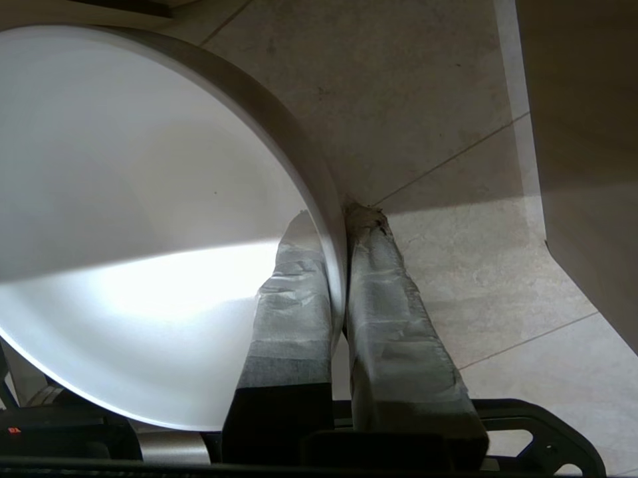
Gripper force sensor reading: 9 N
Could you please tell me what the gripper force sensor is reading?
It reads 9 N.

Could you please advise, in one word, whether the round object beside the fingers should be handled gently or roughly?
Gently

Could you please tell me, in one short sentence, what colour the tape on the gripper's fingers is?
The tape is grey.

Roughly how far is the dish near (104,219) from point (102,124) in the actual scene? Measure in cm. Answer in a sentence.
The direct distance between the dish near (104,219) and point (102,124) works out to 3.6 cm.

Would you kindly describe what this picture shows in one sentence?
A gripper with two tape-wrapped fingers is positioned over the rim of a large, round white dish, with a tiled floor below.

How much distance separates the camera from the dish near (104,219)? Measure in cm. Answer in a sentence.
As far as I can tell, the dish near (104,219) is 15.1 cm from the camera.

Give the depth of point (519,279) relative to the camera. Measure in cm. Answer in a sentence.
Relative to the camera, point (519,279) sits at a depth of 67.1 cm.

